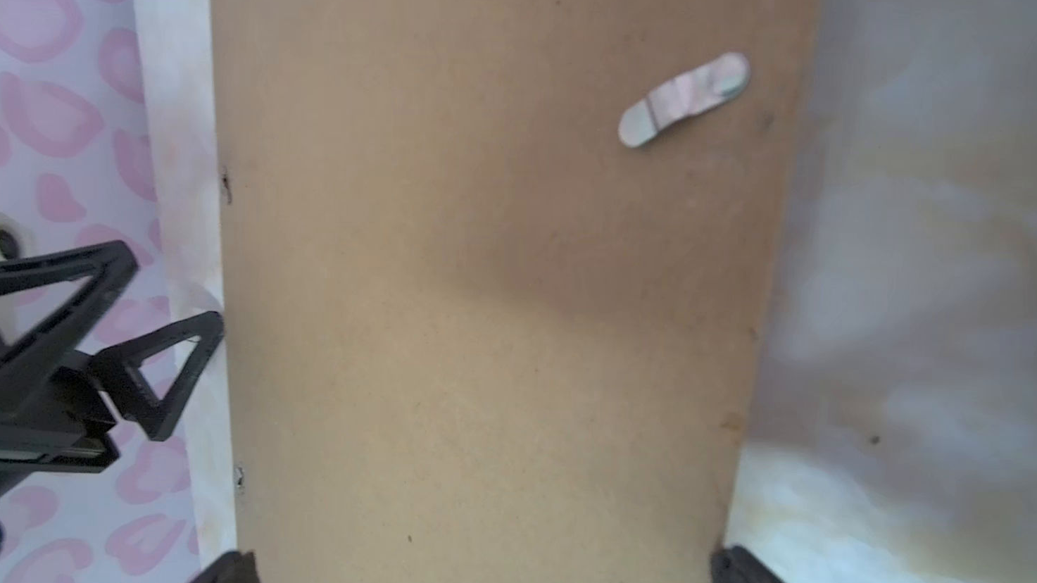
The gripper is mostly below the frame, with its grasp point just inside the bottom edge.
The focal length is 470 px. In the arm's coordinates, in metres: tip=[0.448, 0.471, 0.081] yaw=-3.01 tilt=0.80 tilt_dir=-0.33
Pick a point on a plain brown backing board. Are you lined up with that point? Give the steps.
Plain brown backing board: pixel (498, 284)
Spot straight below the gripper: (611, 470)
Error right in the picture ≈ -0.041 m
Error up in the picture ≈ 0.049 m
Picture right, in the arm's axes = (cos(yaw), sin(yaw)) = (cos(-3.01), sin(-3.01)) = (-0.991, -0.131)
Picture up, in the arm's axes = (-sin(yaw), cos(yaw)) = (0.131, -0.991)
Move = error right × picture right + error up × picture up = -0.041 × (-0.991, -0.131) + 0.049 × (0.131, -0.991) = (0.047, -0.043) m
Target = tip + move = (0.448, 0.471) + (0.047, -0.043) = (0.495, 0.428) m
Length of the move = √(0.047² + (-0.043)²) = 0.064 m
Lined up (within 0.02 m)? 0.064 ≥ 0.02, so no
